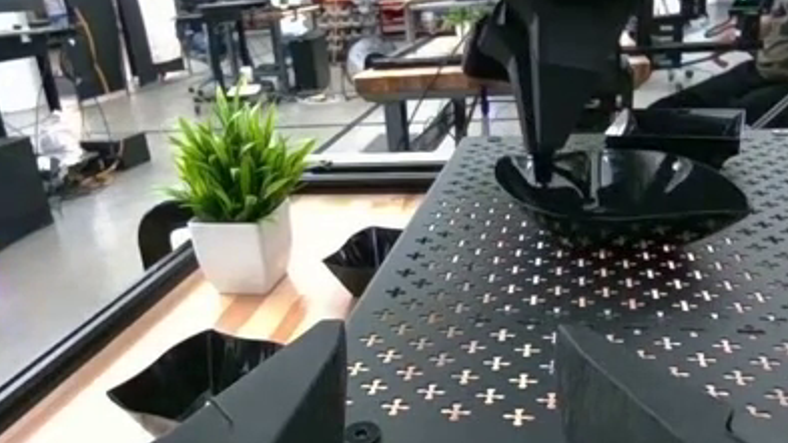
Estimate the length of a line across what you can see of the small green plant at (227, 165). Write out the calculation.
Real size ≈ 11.1 cm
Opposite edges: (191, 209), (274, 111)
Apparent size = sqrt((274 - 191)^2 + (209 - 111)^2) = 128 px
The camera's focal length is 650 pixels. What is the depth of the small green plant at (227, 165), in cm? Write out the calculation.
Depth = focal length * real size / apparent size = 650 * 11.1 / 128 = 56.4 cm
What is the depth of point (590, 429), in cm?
9.1
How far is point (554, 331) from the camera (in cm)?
21.9
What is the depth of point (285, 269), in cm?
61.7
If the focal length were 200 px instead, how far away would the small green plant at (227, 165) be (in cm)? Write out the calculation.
Depth = focal length * real size / apparent size = 200 * 11.1 / 128 = 17.3 cm
